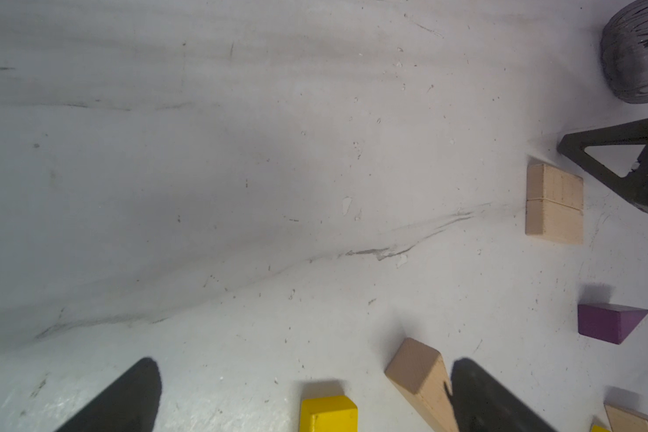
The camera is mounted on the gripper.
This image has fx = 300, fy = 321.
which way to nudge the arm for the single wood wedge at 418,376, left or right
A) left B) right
B
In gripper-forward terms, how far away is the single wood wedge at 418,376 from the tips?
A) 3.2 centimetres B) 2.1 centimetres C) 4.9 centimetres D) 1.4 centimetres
C
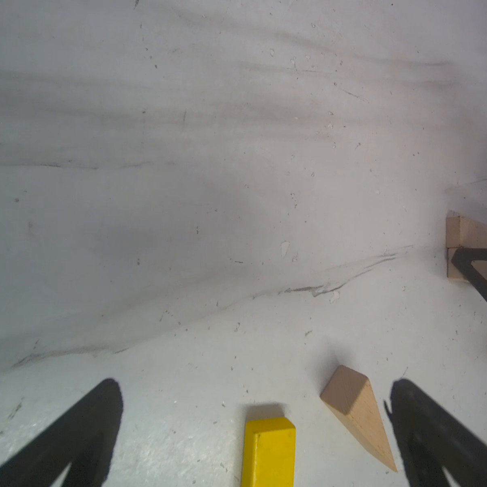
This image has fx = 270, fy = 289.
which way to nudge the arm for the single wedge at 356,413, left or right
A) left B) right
B
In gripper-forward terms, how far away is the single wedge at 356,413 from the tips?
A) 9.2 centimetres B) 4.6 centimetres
B
